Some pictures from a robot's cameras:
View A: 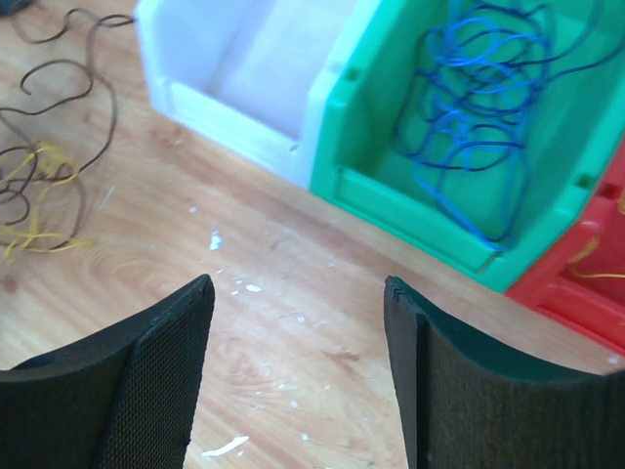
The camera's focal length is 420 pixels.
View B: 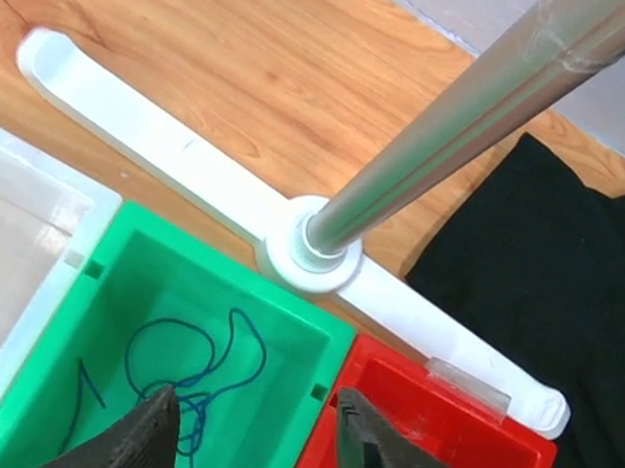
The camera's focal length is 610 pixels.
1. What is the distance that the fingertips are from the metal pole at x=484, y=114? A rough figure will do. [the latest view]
10 centimeters
